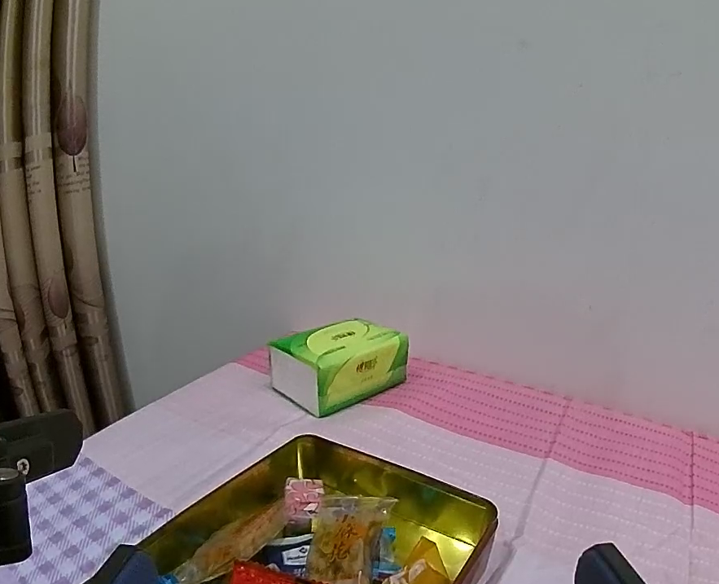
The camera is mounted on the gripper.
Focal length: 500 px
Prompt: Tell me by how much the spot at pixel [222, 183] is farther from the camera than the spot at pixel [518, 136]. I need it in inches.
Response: 9.9

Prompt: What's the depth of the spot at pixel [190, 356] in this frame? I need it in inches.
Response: 36.8

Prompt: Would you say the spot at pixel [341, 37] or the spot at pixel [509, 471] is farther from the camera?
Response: spot at pixel [341, 37]

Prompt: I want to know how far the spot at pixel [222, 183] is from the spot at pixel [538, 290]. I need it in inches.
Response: 20.1

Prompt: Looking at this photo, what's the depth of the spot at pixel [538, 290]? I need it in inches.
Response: 22.1

